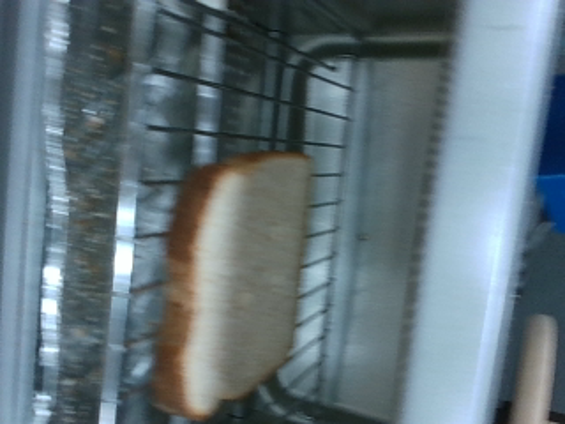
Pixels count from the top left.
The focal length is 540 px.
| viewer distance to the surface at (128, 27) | 0.246 m |
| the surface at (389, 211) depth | 0.376 m |
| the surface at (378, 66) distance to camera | 0.362 m |
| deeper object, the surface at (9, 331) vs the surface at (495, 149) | the surface at (9, 331) |
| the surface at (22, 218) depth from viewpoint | 0.192 m |
